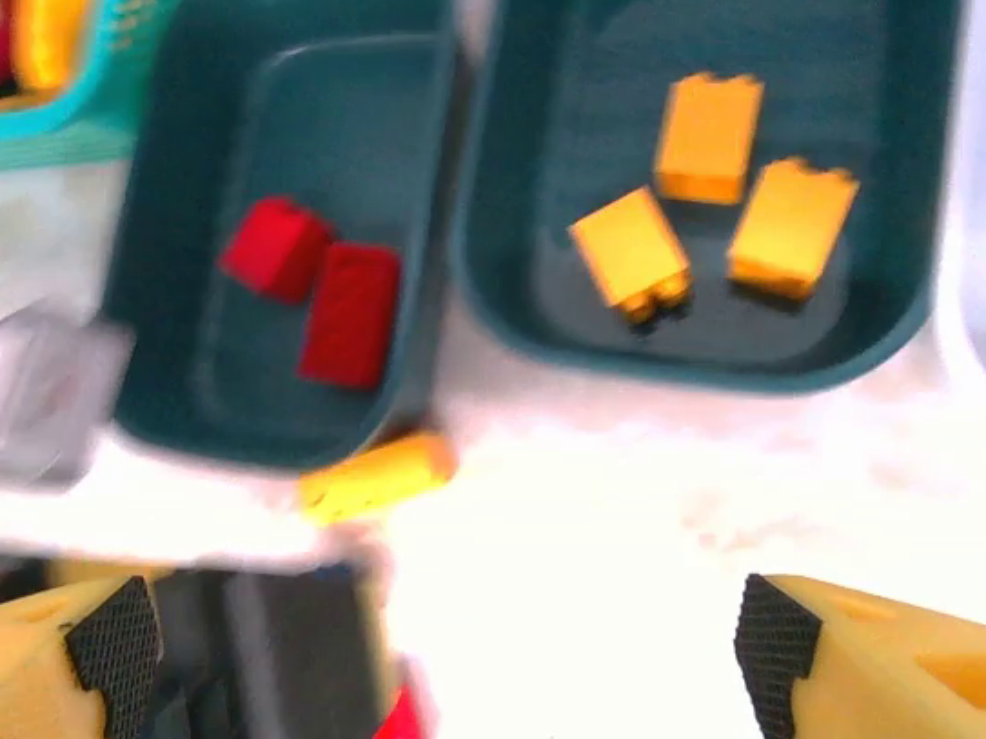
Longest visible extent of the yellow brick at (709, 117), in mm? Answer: About 47 mm.
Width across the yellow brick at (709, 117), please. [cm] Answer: Close to 3.4 cm.
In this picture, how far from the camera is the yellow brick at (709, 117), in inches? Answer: The camera is 11.0 in from the yellow brick at (709, 117).
